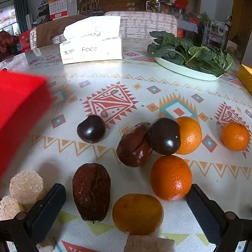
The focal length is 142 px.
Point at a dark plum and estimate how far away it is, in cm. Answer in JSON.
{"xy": [164, 136], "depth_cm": 9.6}
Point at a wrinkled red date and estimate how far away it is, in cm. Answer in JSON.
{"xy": [91, 196], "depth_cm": 8.7}
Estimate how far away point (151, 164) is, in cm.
12.8
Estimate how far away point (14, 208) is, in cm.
8.1
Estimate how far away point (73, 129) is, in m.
0.153
